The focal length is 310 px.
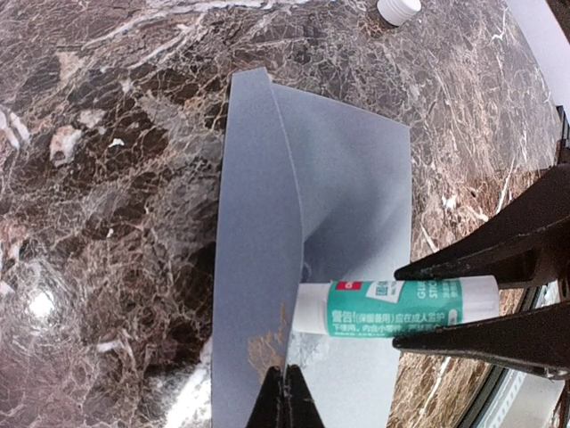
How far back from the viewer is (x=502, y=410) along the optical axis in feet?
0.77

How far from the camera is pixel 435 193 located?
0.18 m

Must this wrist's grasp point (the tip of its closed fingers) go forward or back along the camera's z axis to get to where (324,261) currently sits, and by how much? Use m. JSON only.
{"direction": "forward", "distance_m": 0.051}

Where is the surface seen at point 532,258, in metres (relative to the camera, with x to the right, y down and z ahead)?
(0.104, 0.018, 0.094)

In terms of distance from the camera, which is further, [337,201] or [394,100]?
[394,100]

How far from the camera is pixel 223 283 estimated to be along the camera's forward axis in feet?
0.39

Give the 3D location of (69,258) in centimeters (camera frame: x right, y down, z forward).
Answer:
(-8.0, 1.7, 9.8)

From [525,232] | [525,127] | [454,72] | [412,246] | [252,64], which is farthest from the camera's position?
[525,127]

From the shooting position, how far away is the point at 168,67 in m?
0.12

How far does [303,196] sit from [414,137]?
0.301 ft

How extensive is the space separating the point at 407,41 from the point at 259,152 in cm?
15.8

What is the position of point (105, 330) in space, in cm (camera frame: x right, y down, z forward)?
(-6.8, 4.6, 10.2)

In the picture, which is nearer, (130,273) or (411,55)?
(130,273)

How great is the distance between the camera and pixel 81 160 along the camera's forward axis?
0.333ft

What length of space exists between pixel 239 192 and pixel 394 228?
0.309 feet

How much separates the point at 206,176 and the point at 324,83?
0.263ft

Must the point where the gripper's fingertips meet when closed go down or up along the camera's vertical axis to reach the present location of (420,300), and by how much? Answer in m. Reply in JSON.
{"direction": "up", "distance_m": 0.024}

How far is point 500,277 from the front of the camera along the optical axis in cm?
10.4

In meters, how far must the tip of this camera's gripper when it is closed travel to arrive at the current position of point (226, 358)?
0.03

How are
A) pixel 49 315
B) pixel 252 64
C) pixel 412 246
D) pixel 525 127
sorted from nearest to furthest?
pixel 49 315, pixel 252 64, pixel 412 246, pixel 525 127

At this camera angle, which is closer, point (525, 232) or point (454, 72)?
point (525, 232)

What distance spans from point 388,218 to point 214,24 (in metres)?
0.14

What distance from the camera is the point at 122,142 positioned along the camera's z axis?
0.11 metres

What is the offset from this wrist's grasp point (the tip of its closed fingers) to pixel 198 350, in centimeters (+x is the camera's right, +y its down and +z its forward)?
(-3.6, 0.3, 2.5)

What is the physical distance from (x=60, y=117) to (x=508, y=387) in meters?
0.44

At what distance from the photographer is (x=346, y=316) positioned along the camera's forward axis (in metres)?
0.11

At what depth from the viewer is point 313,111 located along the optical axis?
5.72 inches
